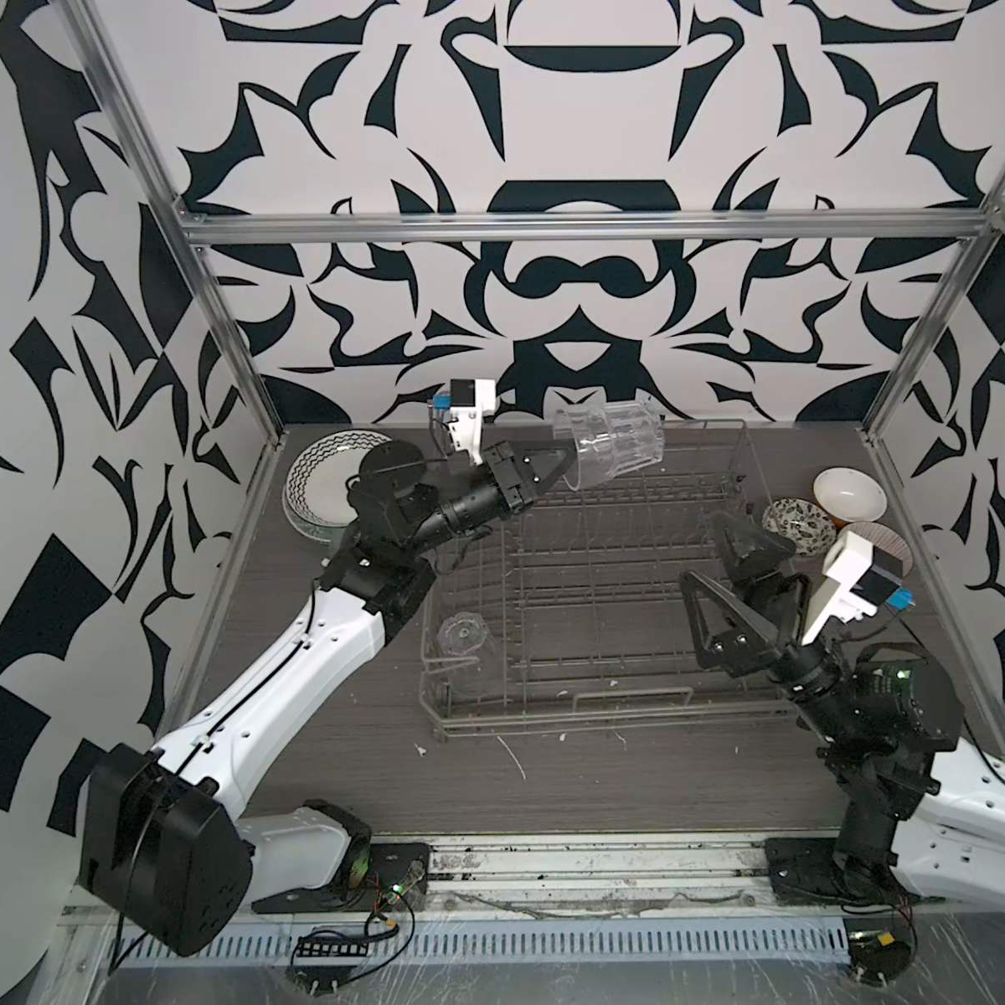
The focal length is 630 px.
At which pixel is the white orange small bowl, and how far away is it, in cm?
(841, 491), 109.0 cm
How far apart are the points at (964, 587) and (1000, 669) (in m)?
0.137
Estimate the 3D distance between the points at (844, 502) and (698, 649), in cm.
71.2
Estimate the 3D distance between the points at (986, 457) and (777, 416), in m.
0.387
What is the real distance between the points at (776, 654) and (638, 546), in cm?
53.8
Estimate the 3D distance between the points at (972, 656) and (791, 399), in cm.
53.4
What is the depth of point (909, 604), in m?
0.466
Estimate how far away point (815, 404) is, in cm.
123.5
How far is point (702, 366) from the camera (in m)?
1.181
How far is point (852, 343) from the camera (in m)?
1.144
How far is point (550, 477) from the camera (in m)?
0.636
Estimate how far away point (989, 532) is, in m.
0.964
